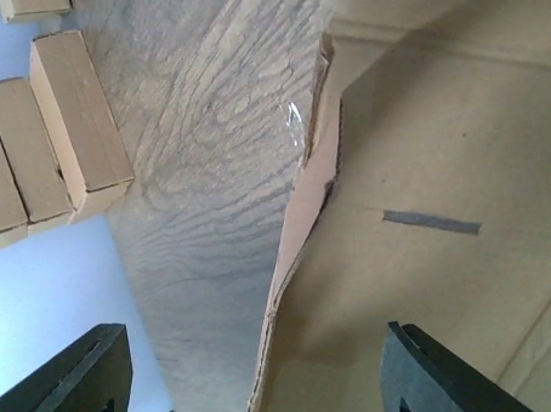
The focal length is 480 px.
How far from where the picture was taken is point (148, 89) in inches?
15.75

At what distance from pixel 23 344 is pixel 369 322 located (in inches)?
24.61

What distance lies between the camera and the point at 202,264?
42.0 centimetres

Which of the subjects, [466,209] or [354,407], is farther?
[354,407]

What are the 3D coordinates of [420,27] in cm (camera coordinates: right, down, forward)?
(3.8, -4.7, 12.3)

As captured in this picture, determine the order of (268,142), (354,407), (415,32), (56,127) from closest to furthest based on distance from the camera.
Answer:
(415,32) → (354,407) → (268,142) → (56,127)

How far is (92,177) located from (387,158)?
0.407m

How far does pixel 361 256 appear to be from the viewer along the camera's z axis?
160mm

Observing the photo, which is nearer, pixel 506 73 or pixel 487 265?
pixel 506 73

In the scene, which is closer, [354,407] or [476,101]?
[476,101]

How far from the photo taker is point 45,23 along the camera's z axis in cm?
63.4

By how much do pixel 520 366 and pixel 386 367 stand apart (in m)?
0.107

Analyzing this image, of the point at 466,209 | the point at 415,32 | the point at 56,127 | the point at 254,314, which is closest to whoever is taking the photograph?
the point at 415,32

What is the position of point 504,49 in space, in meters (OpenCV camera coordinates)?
(0.060, -0.041, 0.125)

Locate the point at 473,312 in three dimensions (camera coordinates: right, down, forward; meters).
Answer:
(0.069, 0.037, 0.169)

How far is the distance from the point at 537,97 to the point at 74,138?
1.482ft

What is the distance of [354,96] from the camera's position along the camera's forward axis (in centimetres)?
13.3

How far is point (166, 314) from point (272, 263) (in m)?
0.289

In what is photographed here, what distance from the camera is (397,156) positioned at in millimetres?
142

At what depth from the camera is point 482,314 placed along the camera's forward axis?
17.0 cm

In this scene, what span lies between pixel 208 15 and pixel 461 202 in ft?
0.676

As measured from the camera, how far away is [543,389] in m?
0.179

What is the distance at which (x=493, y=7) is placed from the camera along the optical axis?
119mm
